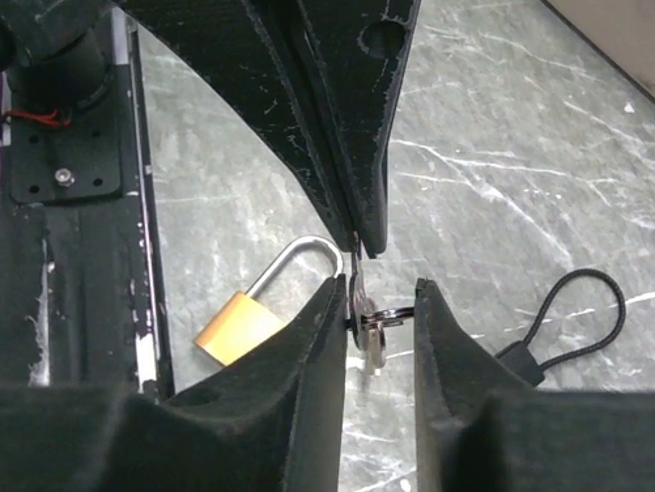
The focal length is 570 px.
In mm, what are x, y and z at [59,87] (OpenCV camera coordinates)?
(-183, -110, 414)

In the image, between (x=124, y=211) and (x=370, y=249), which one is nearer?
(x=370, y=249)

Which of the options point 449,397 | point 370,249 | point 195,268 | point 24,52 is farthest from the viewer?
point 195,268

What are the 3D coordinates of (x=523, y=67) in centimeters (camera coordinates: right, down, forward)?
(18.7, -17.0, 51.4)

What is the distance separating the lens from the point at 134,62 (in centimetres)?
47.2

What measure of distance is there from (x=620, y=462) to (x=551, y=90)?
1.769ft

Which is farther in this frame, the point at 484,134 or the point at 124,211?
the point at 484,134

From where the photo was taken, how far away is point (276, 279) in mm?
420

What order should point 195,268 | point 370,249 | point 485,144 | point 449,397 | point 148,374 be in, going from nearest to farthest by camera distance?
point 449,397
point 370,249
point 148,374
point 195,268
point 485,144

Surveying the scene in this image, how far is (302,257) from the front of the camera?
0.43 m

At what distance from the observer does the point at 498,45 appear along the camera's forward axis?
0.52 metres

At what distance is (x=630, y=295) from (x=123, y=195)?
0.40m

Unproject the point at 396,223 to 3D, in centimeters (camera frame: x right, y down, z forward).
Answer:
(5.5, -1.8, 44.4)

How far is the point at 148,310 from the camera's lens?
1.323 ft

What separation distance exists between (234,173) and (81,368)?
6.64 inches

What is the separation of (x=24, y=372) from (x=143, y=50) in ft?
0.85

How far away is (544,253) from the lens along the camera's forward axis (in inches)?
17.57

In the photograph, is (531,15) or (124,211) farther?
(531,15)

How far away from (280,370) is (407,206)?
1.222 ft

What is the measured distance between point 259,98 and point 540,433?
0.09 metres

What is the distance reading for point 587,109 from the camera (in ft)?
1.65

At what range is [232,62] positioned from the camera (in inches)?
3.77

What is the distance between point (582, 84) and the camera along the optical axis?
0.51 metres
